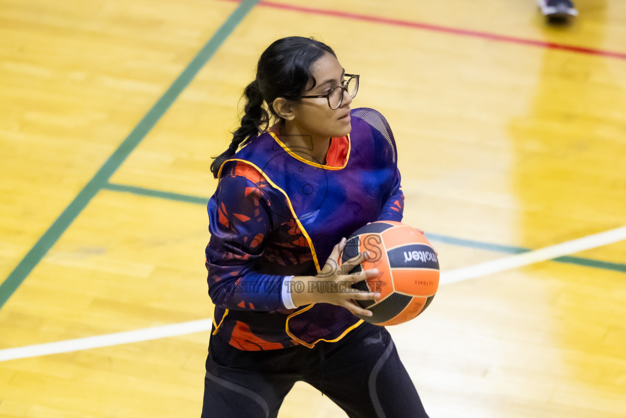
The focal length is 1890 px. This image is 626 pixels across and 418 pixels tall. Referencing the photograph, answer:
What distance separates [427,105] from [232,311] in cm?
642

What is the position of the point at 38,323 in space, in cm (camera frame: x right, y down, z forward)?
(-123, 51, 848)

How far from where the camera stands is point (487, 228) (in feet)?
31.9

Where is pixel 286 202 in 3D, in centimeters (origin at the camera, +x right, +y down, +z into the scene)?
(-7, -2, 500)

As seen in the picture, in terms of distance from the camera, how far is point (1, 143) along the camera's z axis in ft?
35.5

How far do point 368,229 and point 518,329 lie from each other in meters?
3.45

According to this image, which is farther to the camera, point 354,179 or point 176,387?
point 176,387

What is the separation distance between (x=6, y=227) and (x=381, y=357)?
4.41 m

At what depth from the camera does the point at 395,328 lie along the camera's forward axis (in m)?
8.49

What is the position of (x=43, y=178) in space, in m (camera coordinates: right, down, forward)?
(-1.47, -0.17, 10.32)

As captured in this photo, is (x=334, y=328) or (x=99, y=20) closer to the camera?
(x=334, y=328)

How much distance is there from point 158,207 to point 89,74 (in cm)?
243

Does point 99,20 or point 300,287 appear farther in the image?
point 99,20

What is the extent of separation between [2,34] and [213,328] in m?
7.66

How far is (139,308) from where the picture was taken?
8.66 meters

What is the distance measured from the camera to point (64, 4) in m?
13.6

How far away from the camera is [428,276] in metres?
5.19

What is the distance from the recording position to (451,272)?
914 cm

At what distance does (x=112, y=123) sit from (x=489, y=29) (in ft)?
10.6

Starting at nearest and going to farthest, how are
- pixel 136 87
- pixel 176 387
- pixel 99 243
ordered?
pixel 176 387, pixel 99 243, pixel 136 87

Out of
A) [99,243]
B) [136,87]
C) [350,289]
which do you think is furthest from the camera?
[136,87]

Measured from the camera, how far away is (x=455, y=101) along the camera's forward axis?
11749 millimetres

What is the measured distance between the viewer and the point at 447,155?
35.4 ft
